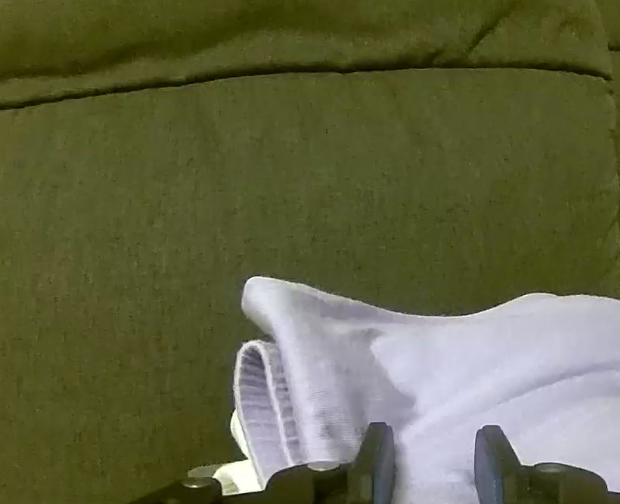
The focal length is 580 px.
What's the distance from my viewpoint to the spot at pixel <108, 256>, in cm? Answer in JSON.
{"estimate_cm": 27.6}

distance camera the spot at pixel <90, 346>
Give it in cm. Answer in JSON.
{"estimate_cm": 26.4}

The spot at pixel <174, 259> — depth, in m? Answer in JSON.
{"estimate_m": 0.277}

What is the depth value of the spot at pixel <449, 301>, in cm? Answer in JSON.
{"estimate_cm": 28.9}

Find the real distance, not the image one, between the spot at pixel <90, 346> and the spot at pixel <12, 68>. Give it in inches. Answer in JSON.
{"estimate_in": 7.0}

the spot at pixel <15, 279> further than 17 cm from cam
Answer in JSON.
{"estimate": true}

